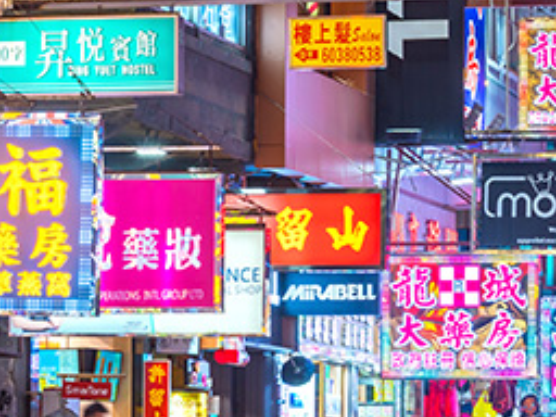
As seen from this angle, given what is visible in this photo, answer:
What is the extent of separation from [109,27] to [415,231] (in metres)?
26.5

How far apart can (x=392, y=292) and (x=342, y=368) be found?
8.20 metres

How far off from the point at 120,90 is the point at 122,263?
5185 millimetres

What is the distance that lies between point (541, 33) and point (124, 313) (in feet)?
48.5

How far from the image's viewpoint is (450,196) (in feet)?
174

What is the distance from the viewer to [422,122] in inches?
1651

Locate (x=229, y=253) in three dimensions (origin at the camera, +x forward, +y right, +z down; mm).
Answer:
(31656, -634, 578)

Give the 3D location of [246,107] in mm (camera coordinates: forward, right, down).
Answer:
(35343, -458, -1461)

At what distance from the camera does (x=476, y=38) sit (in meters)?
43.0

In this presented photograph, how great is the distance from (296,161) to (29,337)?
6.40 meters

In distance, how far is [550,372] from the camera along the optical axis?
46980 mm

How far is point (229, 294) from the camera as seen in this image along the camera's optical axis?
31.3m

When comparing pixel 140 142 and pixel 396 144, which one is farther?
pixel 396 144

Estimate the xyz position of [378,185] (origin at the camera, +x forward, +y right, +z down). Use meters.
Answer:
(43.75, 1.80, -0.40)

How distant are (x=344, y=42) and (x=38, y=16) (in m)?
8.96

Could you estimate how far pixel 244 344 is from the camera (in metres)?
38.3

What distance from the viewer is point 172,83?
879 inches

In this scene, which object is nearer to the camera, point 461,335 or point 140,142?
point 140,142

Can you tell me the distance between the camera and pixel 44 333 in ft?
97.3

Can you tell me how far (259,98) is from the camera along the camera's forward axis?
36.1 meters
